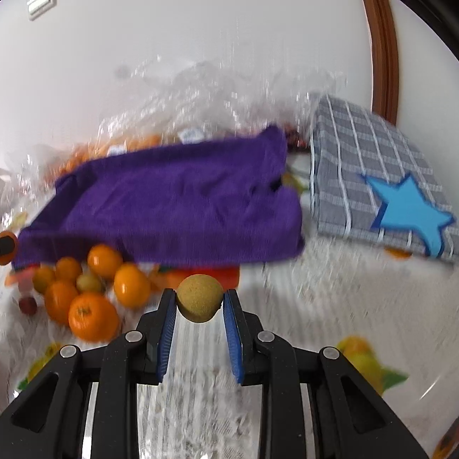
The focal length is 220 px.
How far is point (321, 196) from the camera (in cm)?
20.2
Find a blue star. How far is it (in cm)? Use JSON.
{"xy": [382, 191], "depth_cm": 19.6}
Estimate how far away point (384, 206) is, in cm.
18.0
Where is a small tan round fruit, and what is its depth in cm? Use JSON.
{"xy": [199, 298], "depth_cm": 11.1}
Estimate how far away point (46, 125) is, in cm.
43.0
